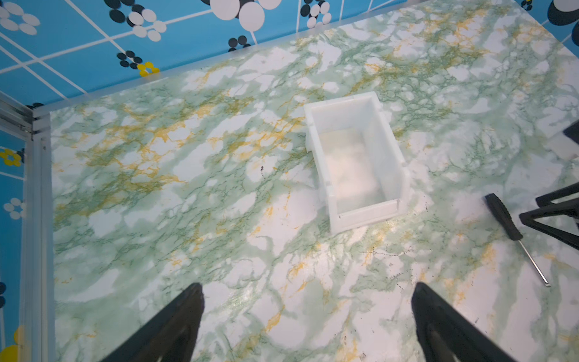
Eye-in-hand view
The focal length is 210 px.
how far is the surface at [193, 108] from the surface at [135, 280] in real life
(1) 534 mm (2) 281 mm
2
Distance of the surface at [193, 108] from the lens?
(1) 685 mm (2) 420 mm
2
Relative to the surface at [347, 226], how far back does the surface at [377, 43] sit?
(1) 80 mm (2) 113 mm (3) 57 mm (4) 159 mm
4
What is the depth value of the surface at [334, 240]?
(1) 335 mm (2) 192 mm
1
Length of the straight line joining the surface at [424, 68] and the surface at [347, 226]?
(1) 384 mm (2) 773 mm
1
